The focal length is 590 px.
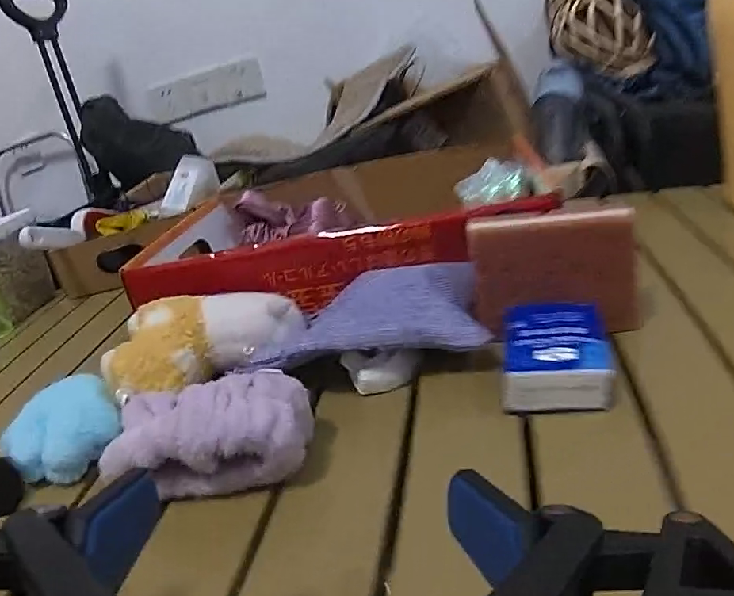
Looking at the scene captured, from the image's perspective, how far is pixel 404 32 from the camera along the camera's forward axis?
3.481 feet

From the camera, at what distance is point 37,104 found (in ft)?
3.933

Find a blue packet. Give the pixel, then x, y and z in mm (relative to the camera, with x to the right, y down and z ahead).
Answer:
[553,355], at (90, 26, 273)

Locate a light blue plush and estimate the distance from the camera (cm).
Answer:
[58,427], 30.3 cm

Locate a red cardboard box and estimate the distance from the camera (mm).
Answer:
(342, 259), 396 mm

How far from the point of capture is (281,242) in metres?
0.400

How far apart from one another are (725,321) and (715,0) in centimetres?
30.5

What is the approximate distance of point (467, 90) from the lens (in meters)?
0.738

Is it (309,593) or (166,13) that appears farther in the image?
(166,13)

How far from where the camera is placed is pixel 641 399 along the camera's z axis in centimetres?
27.0

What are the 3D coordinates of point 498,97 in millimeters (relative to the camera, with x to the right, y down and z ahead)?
(175, -260, 725)

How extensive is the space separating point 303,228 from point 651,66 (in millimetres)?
688

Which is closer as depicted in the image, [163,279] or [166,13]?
[163,279]

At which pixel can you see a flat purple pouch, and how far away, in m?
[402,307], 0.329 m

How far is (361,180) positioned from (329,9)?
25.36 inches

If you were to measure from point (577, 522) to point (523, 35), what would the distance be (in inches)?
43.94

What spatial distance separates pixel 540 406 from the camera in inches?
10.81

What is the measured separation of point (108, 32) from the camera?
112.1cm

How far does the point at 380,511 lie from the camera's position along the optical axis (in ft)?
0.786

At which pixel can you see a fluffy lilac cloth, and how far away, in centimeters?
(213,435), 25.3 centimeters

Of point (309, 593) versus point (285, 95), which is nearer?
point (309, 593)

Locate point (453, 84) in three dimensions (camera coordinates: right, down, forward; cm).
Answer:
(10.8, -25.9, 68.0)

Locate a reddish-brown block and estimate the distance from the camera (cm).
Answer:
(553, 267), 32.5 cm
